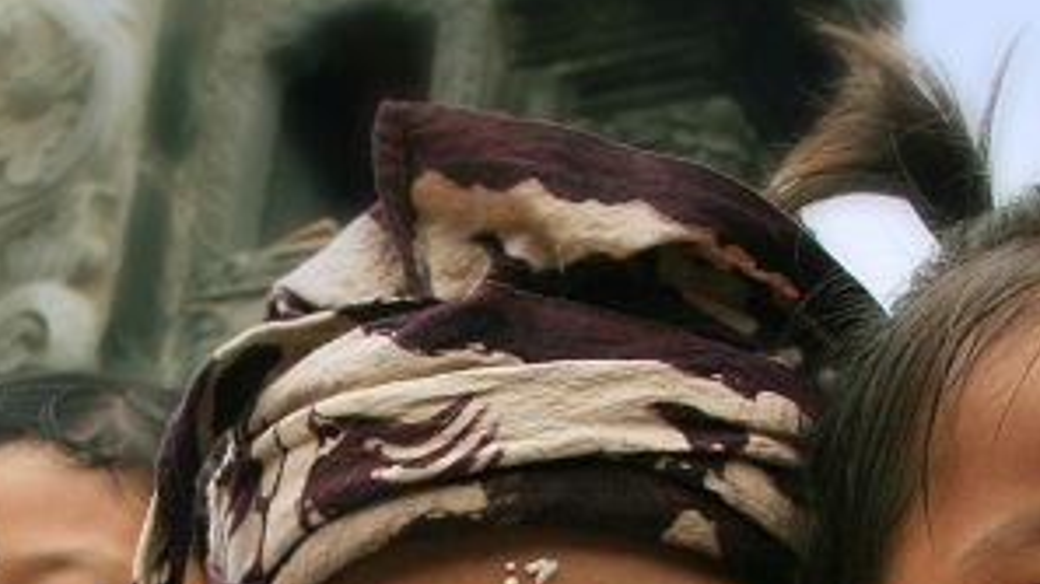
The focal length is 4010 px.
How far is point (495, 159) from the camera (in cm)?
117.7
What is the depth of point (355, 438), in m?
1.141
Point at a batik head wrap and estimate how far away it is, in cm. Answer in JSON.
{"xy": [495, 382], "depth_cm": 113.2}
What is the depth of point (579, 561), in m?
1.116
